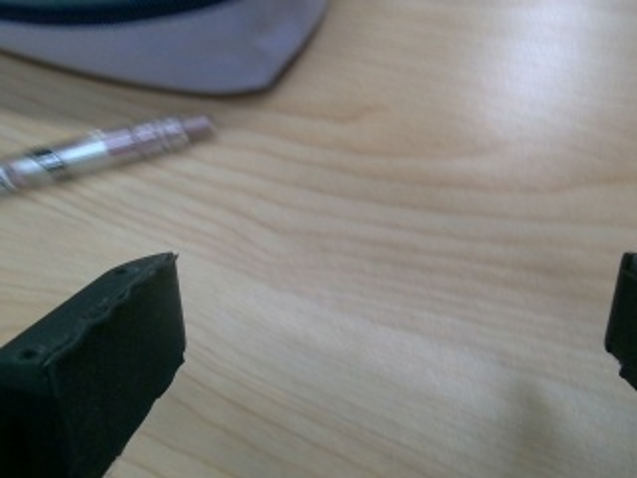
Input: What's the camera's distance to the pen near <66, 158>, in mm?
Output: 160 millimeters
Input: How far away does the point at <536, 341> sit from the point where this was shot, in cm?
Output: 11.7 centimeters
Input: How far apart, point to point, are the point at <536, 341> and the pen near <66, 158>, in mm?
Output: 166 millimeters
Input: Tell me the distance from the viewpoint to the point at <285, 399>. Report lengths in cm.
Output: 11.6 centimeters
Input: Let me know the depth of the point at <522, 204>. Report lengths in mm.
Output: 141 millimeters
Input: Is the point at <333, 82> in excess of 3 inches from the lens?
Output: yes
